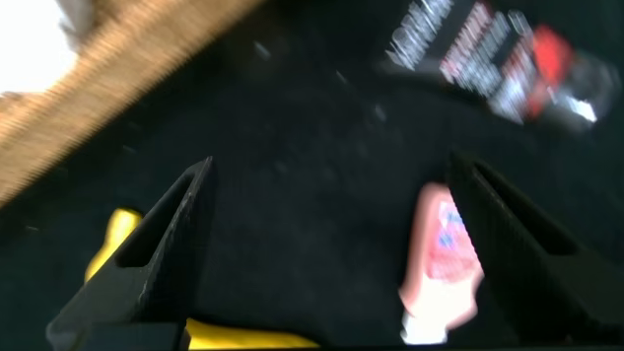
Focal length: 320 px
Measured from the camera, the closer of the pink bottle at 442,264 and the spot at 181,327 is the spot at 181,327.
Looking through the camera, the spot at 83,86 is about 16 cm away.
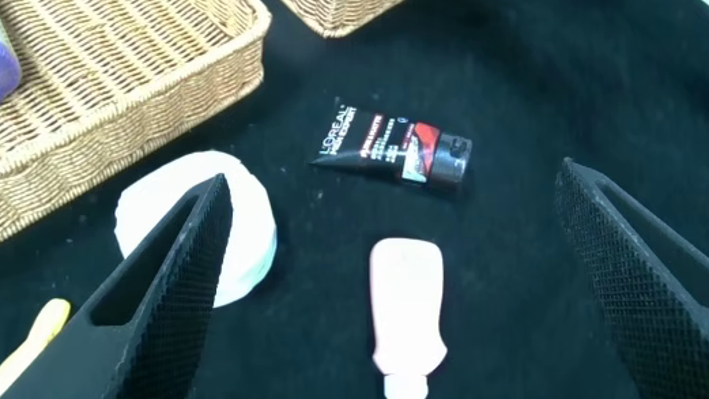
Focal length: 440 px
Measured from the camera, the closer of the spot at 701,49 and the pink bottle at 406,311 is the pink bottle at 406,311.
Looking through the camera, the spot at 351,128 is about 37 cm away.
